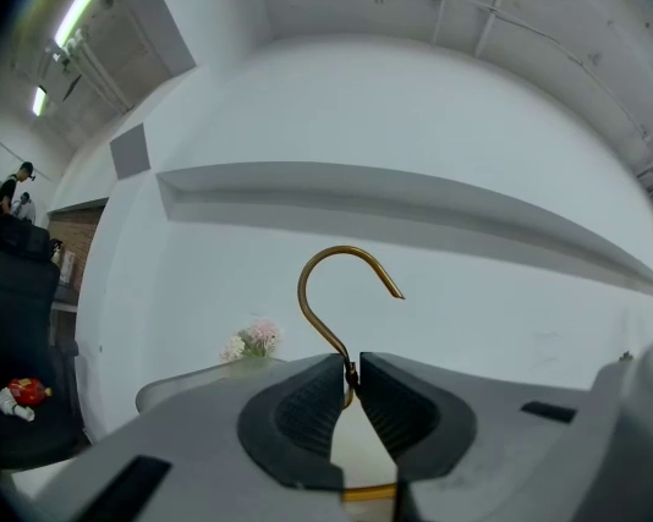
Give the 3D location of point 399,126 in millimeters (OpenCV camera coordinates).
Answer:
(226, -440, 487)

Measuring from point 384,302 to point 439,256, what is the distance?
234mm

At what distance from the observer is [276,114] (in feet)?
1.900

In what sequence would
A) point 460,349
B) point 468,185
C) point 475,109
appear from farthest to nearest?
1. point 475,109
2. point 460,349
3. point 468,185

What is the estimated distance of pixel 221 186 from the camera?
677 mm

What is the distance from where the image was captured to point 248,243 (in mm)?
627

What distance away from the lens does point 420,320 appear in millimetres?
481

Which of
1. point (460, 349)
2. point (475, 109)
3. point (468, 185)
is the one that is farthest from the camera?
point (475, 109)

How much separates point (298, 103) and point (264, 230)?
51.5 cm

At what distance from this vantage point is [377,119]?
0.506m

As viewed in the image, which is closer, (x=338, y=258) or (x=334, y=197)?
(x=338, y=258)

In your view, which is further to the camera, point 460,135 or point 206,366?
point 206,366

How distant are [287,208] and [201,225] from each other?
0.384 meters

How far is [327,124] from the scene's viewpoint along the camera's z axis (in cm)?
52.4

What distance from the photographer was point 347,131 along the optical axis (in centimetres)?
50.2

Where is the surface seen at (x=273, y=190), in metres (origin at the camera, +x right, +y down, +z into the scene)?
(-0.202, -0.263, 0.656)

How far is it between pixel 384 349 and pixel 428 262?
0.971 ft

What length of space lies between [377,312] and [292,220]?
1.332 ft

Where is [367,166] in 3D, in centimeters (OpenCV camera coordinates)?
(10.7, -25.6, 45.5)

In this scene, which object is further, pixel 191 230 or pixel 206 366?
pixel 191 230

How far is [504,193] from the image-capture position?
14.79 inches

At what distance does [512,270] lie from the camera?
459 mm

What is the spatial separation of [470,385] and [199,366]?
778mm
